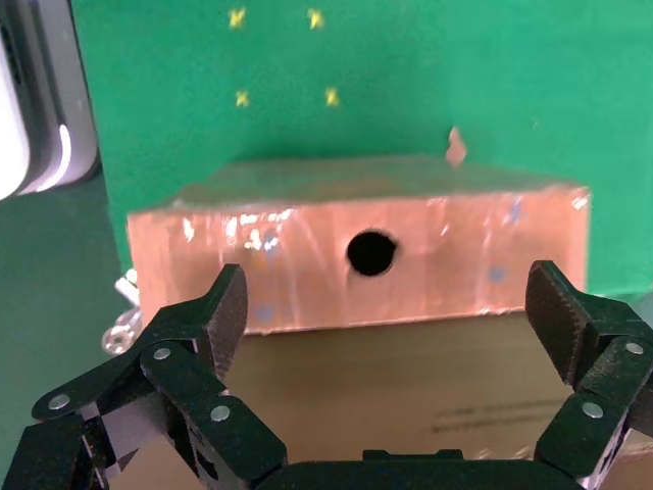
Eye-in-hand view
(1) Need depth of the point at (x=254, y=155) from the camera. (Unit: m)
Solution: About 0.424 m.
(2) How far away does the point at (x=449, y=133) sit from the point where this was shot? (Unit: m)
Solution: About 0.411 m.
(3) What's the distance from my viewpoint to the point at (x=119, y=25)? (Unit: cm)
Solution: About 39.8 cm.
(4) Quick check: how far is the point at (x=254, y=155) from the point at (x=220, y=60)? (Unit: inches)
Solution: About 3.4 in.
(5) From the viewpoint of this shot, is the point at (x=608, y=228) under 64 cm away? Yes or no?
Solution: Yes.
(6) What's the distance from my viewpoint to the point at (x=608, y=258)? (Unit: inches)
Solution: About 17.1 in.
